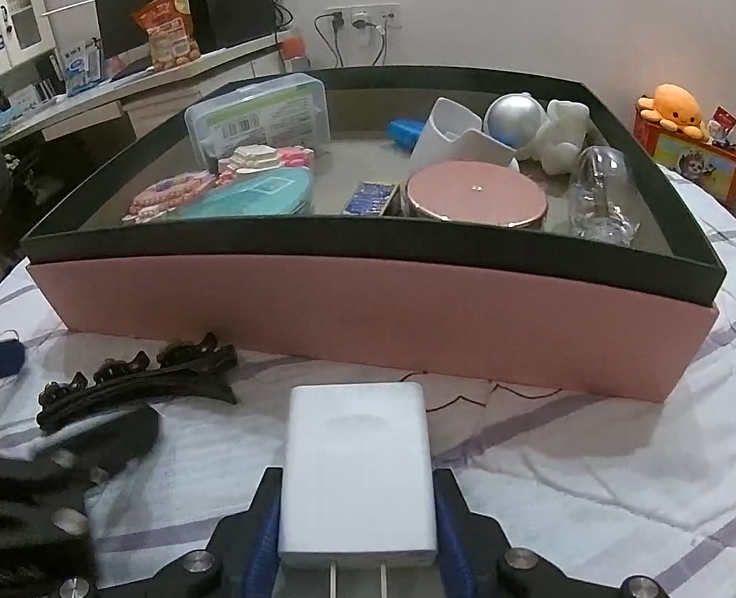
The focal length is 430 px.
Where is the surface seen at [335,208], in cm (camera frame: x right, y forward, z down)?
(-1.7, 22.9, -5.0)

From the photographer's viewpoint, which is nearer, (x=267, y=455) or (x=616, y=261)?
(x=616, y=261)

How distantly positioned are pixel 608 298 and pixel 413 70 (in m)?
0.25

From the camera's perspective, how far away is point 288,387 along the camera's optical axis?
14.6 cm

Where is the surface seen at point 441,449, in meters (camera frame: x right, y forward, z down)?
(0.023, 0.123, 0.045)

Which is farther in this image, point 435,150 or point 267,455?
point 435,150

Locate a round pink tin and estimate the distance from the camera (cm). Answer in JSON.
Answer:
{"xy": [473, 196], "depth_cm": 12.5}

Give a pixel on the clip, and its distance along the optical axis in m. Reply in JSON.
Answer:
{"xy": [142, 378], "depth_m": 0.145}

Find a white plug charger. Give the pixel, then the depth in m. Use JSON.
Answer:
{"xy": [356, 467], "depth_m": 0.101}

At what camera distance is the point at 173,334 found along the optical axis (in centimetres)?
16.6

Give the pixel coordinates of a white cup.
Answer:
(460, 136)

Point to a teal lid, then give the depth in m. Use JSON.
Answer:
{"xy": [253, 198], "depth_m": 0.180}

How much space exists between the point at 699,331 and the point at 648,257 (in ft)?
0.11

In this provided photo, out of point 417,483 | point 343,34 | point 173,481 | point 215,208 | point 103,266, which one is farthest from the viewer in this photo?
point 343,34

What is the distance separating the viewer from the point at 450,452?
12.2cm

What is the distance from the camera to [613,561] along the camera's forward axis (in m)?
0.09

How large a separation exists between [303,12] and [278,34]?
0.13 m

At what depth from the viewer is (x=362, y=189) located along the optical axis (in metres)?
0.21

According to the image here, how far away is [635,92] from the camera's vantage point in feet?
3.27

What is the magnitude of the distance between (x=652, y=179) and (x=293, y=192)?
153 mm

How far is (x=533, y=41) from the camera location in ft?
3.42

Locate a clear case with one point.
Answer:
(260, 116)

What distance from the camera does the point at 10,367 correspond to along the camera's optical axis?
0.15 meters
